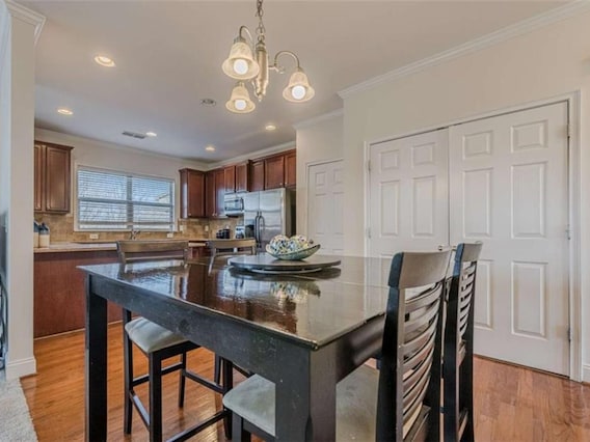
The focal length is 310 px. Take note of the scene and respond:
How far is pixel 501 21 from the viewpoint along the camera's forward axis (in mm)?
2393

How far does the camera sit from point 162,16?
220 cm

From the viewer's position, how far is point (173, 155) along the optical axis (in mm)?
6044

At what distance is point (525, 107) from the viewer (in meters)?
2.47

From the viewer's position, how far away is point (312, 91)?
1839 millimetres

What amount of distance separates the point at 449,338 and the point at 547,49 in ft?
8.04

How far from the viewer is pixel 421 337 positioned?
836 millimetres

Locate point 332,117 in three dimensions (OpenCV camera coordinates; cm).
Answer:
(49, -135, 411)

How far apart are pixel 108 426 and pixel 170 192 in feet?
16.7

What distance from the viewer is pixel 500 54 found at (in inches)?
101

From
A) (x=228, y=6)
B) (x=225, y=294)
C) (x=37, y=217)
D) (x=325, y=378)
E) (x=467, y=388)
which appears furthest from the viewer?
(x=37, y=217)

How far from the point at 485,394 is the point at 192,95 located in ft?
12.3

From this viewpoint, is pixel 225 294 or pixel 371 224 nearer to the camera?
pixel 225 294

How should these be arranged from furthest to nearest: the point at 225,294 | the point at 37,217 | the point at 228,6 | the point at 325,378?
the point at 37,217 > the point at 228,6 > the point at 225,294 > the point at 325,378

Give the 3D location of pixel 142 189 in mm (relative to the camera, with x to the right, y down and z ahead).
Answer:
(-2852, -592, 5743)

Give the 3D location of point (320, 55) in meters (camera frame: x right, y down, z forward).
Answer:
(0.22, -1.45, 2.76)

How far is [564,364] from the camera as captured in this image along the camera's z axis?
2.29m

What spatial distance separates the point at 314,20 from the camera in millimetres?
2301

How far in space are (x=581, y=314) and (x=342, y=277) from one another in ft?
6.46

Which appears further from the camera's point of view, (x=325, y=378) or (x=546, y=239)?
(x=546, y=239)

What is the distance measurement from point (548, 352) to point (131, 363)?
2.80 meters

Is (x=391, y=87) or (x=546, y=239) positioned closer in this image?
(x=546, y=239)

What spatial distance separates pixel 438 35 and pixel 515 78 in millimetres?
678
